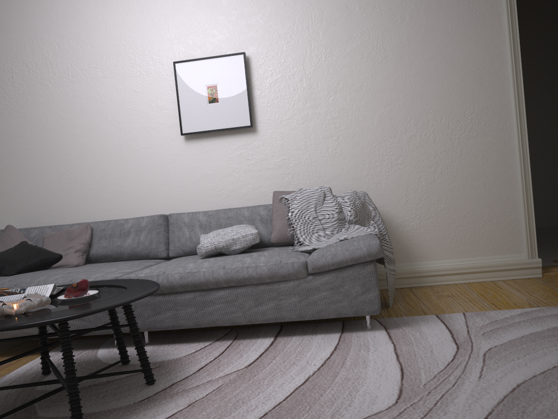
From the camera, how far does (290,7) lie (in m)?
3.71

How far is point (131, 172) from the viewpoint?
3918mm

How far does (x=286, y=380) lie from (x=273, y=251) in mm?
1041

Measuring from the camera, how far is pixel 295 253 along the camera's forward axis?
2814 mm

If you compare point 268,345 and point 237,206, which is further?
point 237,206

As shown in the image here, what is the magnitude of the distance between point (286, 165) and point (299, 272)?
1343mm

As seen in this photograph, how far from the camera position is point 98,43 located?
3904mm

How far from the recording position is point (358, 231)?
10.2 feet

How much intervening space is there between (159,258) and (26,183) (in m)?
1.40

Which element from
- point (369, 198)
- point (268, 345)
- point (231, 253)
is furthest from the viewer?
point (369, 198)

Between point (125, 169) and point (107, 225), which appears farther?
point (125, 169)

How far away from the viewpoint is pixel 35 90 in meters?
3.98

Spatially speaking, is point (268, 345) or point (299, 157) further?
point (299, 157)

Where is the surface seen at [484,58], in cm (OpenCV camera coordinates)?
(138, -112, 356)

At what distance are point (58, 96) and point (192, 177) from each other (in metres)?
1.31

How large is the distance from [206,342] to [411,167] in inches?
77.8

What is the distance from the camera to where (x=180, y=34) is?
382 centimetres

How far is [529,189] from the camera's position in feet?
11.7

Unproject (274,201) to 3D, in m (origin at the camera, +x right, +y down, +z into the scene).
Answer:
(-0.16, -0.06, 3.37)

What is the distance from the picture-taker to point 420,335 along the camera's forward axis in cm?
247

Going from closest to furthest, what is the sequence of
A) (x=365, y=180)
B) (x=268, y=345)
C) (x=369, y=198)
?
(x=268, y=345) < (x=369, y=198) < (x=365, y=180)

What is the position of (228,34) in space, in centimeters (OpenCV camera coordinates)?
(-55, -137, 378)

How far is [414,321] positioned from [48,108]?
10.9ft
